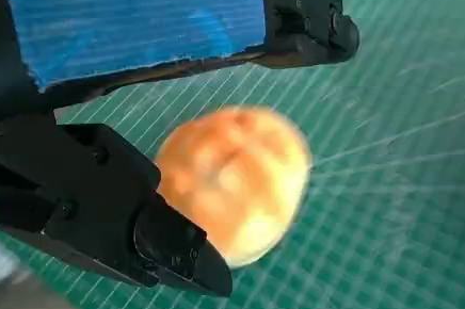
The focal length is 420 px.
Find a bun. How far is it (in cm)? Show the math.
Pixel: (234, 180)
Endpoints: (189, 120), (291, 225)
Apparent span = √((291 − 189)² + (225 − 120)²) = 146 px
Real span ≈ 6.7 cm
Distance = focal length × real span ÷ apparent span = 420 × 6.7 ÷ 146 = 19.3 cm
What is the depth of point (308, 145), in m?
0.23
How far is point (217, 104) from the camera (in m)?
0.26
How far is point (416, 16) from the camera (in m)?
0.28
